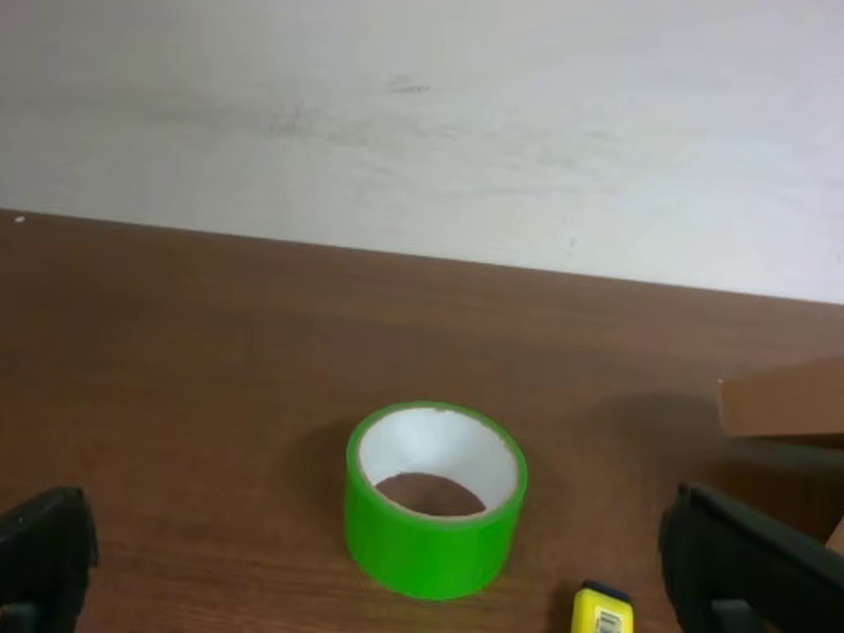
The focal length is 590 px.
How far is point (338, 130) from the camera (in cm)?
58.1
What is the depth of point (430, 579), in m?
0.269
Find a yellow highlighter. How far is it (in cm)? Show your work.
Position in the image: (596, 605)
Endpoints: (574, 606), (632, 606)
Size in the image = 632 - 574 = 58 px
Physical size: about 2.6 cm
Depth = focal length * physical size / size in the image = 590 * 2.6 / 58 = 26.4 cm
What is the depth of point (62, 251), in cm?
57.4
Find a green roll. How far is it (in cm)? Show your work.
Position in the image: (431, 558)
Endpoints: (345, 497), (520, 504)
Size in the image = sqrt((520 - 345)^2 + (504 - 497)^2) = 175 px
Physical size: about 8.2 cm
Depth = focal length * physical size / size in the image = 590 * 8.2 / 175 = 27.6 cm
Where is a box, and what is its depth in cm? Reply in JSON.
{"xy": [821, 404], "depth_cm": 30.1}
